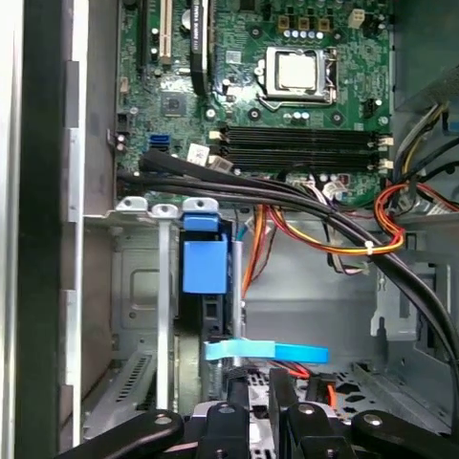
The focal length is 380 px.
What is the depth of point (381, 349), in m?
0.358
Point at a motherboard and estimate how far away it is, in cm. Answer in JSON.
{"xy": [265, 88], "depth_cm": 33.5}
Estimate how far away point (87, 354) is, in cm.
25.4
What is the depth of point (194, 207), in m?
0.192
